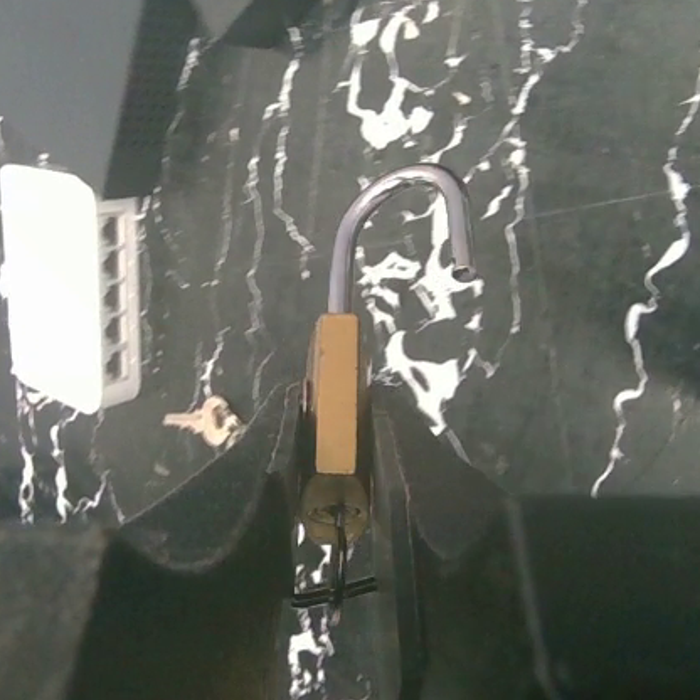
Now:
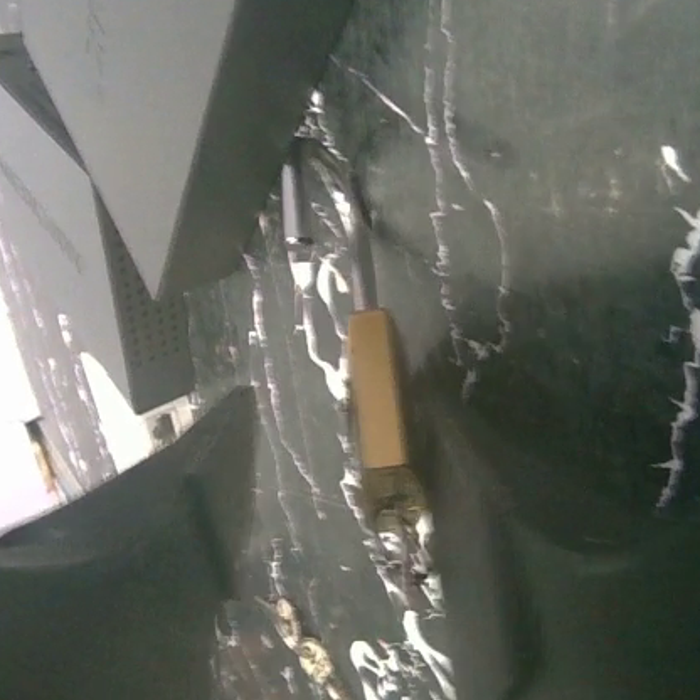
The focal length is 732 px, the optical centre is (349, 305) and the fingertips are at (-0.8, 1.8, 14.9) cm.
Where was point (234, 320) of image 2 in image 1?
[250, 99]
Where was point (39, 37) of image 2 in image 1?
out of view
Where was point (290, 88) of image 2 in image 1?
out of view
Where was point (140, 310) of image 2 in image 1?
[144, 87]
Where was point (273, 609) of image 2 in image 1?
[198, 414]
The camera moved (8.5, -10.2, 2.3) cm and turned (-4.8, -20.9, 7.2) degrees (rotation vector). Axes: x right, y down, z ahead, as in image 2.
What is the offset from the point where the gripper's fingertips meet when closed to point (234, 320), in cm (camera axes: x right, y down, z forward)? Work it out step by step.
In image 1: (250, 99)
Lens distortion: small
Corrected for the turn = (250, 99) rotated by (4.8, 20.9, -7.2) degrees = (491, 25)
Shift in y = 25 - 320 = -295 px
Pixels from centre = 25 - 305 = -280 px
Depth = (focal length * move down - pixels from centre * move ahead) / shift = (732 * (-10.2) - (-280) * 2.3) / (-295) = (-7466.4 - (-644)) / (-295) = -6822.4 / (-295) = 23.1 cm
Right of the camera = (x - centre x) * depth / focal length = (234 - 349) * 23.1 / 732 = -3.6 cm
Down from the camera = (y - centre y) * depth / focal length = (320 - 305) * 23.1 / 732 = 0.5 cm
Offset = (right, down, depth) - fingertips = (-3.6, 0.5, 23.1) - (-0.8, 1.8, 14.9) = (-2.8, -1.3, 8.2) cm
Would the fingertips close on that exact spot? no
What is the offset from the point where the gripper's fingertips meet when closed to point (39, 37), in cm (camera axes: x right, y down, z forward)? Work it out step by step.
In image 1: out of view, so can't triangulate
Depth by eye: about 21.6 cm
Right of the camera = (x - centre x) * depth / focal length = (39 - 349) * 21.6 / 732 = -9.1 cm
Down from the camera = (y - centre y) * depth / focal length = (37 - 305) * 21.6 / 732 = -7.9 cm
Offset = (right, down, depth) - fingertips = (-9.1, -7.9, 21.6) - (-0.8, 1.8, 14.9) = (-8.3, -9.7, 6.7) cm
Would the fingertips close on that exact spot? no
